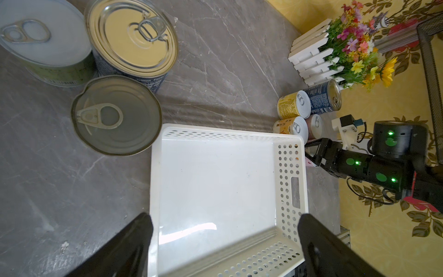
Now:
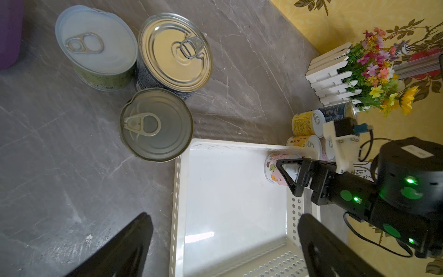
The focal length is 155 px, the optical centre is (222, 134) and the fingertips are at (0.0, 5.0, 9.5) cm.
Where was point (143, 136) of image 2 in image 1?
[102, 129]
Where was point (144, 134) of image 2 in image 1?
[103, 127]
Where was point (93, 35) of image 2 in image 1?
[34, 22]
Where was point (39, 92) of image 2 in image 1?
out of view
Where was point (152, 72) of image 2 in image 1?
[106, 58]
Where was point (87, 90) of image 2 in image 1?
[44, 88]
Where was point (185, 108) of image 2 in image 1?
[151, 96]
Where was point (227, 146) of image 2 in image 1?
[205, 133]
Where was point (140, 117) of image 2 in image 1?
[97, 109]
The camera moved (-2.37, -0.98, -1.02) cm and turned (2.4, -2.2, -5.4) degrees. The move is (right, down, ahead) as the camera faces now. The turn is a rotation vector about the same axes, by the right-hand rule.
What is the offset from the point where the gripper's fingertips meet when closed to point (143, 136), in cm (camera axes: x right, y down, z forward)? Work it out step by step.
Same point in image 1: (102, 129)
Lens distortion: small
Without the rotation = (102, 129) rotated by (-2.4, 2.2, 5.4) degrees = (112, 125)
Shift in x = 112 - 143 = -31 px
Pixels from centre = 112 - 222 = -110 px
Depth = (focal length * move right - pixels from centre * move ahead) / shift = (155 * (-2.37) - (-110) * (-1.02)) / (-31) = (-367.35 - 112.2) / (-31) = -479.55 / (-31) = 15.5 cm
Right of the camera = (x - centre x) * depth / focal length = (143 - 222) * 15.5 / 155 = -7.9 cm
Down from the camera = (y - centre y) * depth / focal length = (136 - 134) * 15.5 / 155 = 0.2 cm
Offset = (right, down, depth) - fingertips = (-7.9, 0.2, 15.5) - (0.0, 5.0, 9.5) = (-7.9, -4.8, 6.0) cm
If I closed now, would that point be between the fingertips? no
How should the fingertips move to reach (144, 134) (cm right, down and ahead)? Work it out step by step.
Same point in image 1: (103, 127)
Lens distortion: small
Without the rotation = (103, 127) rotated by (-2.4, 2.2, 5.4) degrees = (113, 123)
Shift in x = 113 - 144 = -31 px
Pixels from centre = 113 - 222 = -109 px
Depth = (focal length * move right - pixels from centre * move ahead) / shift = (155 * (-2.37) - (-109) * (-1.02)) / (-31) = (-367.35 - 111.18) / (-31) = -478.53 / (-31) = 15.4 cm
Right of the camera = (x - centre x) * depth / focal length = (144 - 222) * 15.4 / 155 = -7.7 cm
Down from the camera = (y - centre y) * depth / focal length = (134 - 134) * 15.4 / 155 = 0.0 cm
Offset = (right, down, depth) - fingertips = (-7.7, 0.0, 15.4) - (0.0, 5.0, 9.5) = (-7.7, -5.0, 5.9) cm
If I closed now, would that point be between the fingertips? no
